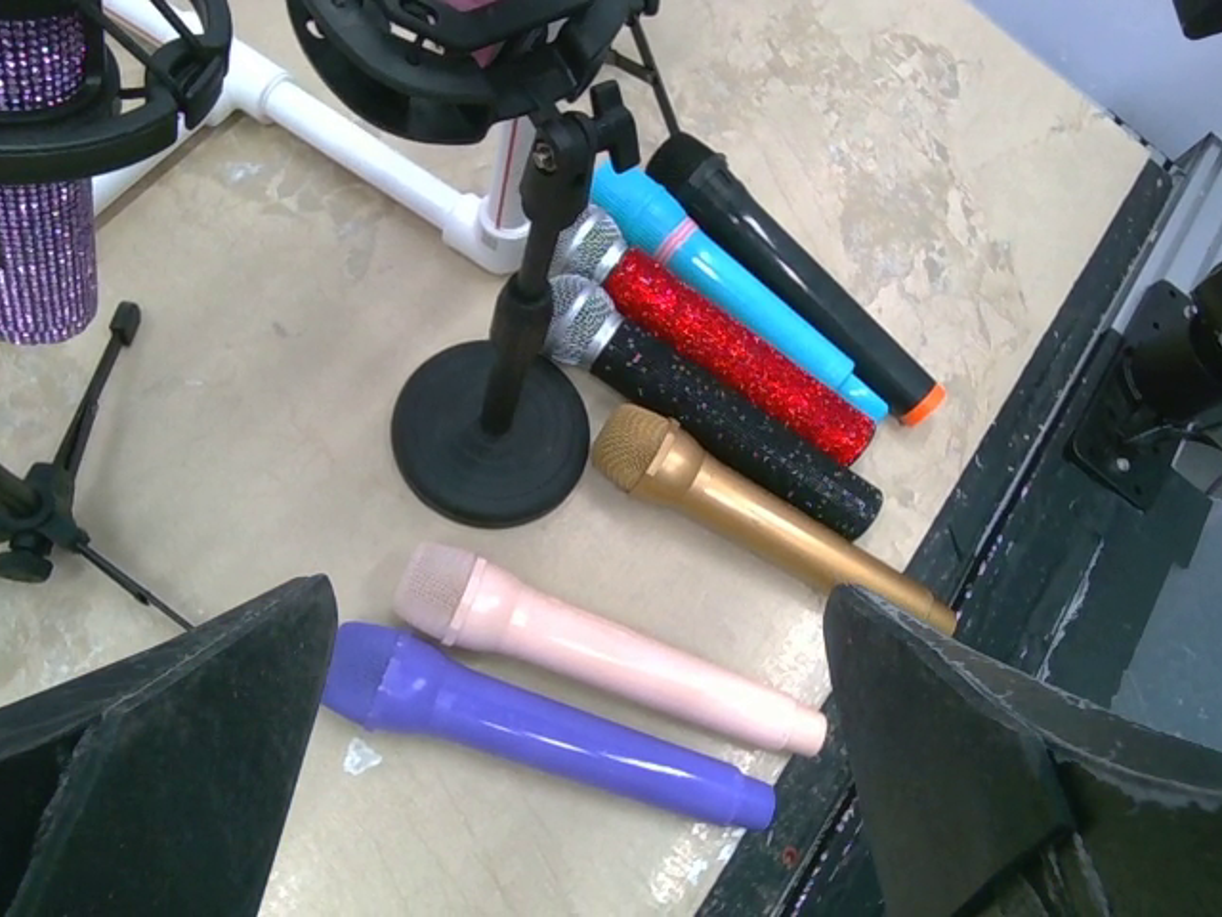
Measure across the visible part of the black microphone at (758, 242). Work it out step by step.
Physical size ≈ 24.1 cm
Endpoints: (663, 143), (926, 415)
Size in the image = √((926 - 663)² + (415 - 143)²) = 378 px
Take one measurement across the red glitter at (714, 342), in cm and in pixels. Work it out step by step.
Physical size ≈ 18.1 cm
Endpoints: (615, 270), (862, 449)
Size in the image = √((862 - 615)² + (449 - 270)²) = 305 px
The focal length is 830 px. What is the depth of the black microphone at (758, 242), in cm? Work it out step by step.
Depth = focal length · physical size / size in the image = 830 · 24.1 / 378 = 52.9 cm
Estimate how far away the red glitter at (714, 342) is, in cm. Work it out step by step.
Depth = focal length · physical size / size in the image = 830 · 18.1 / 305 = 49.3 cm
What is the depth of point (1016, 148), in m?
0.671
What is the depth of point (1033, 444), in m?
0.569
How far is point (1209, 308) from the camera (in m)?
0.513
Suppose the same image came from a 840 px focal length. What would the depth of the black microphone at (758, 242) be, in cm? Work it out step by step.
Depth = focal length · physical size / size in the image = 840 · 24.1 / 378 = 53.6 cm
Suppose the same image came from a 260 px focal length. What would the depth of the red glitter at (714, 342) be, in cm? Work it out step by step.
Depth = focal length · physical size / size in the image = 260 · 18.1 / 305 = 15.4 cm
